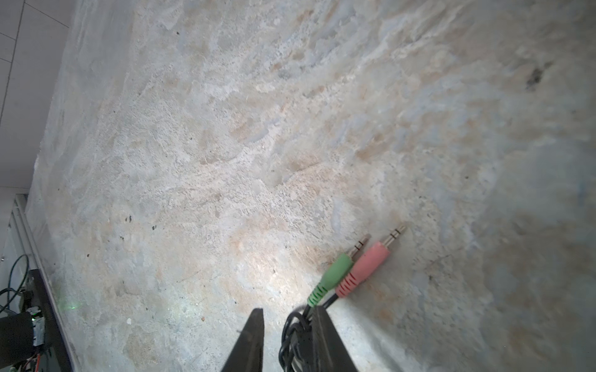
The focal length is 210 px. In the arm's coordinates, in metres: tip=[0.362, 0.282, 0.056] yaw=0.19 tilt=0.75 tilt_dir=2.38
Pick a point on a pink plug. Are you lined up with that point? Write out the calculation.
Pink plug: at (362, 269)
Going straight down, the gripper lands at: (314, 295)
Error right in the image ≈ 0.030 m
Error up in the image ≈ 0.019 m
Image right, in the arm's axes = (cos(yaw), sin(yaw)) = (cos(0.19), sin(0.19)) = (0.982, 0.189)
Image up, in the arm's axes = (-sin(yaw), cos(yaw)) = (-0.189, 0.982)
Move = error right × image right + error up × image up = 0.030 × (0.982, 0.189) + 0.019 × (-0.189, 0.982) = (0.026, 0.024) m
New position = tip + move = (0.362, 0.282) + (0.026, 0.024) = (0.388, 0.306) m
Distance to move = √(0.026² + 0.024²) = 0.035 m
Lined up (within 0.02 m)? 0.035 ≥ 0.02, so no
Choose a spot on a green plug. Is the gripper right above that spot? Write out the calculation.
Green plug: at (334, 273)
Going straight down, the gripper lands at: (314, 295)
Error right in the image ≈ 0.015 m
Error up in the image ≈ 0.014 m
Image right, in the arm's axes = (cos(yaw), sin(yaw)) = (cos(0.19), sin(0.19)) = (0.982, 0.189)
Image up, in the arm's axes = (-sin(yaw), cos(yaw)) = (-0.189, 0.982)
Move = error right × image right + error up × image up = 0.015 × (0.982, 0.189) + 0.014 × (-0.189, 0.982) = (0.012, 0.017) m
New position = tip + move = (0.362, 0.282) + (0.012, 0.017) = (0.374, 0.299) m
Distance to move = √(0.012² + 0.017²) = 0.021 m
Lined up (within 0.02 m)? 0.021 ≥ 0.02, so no
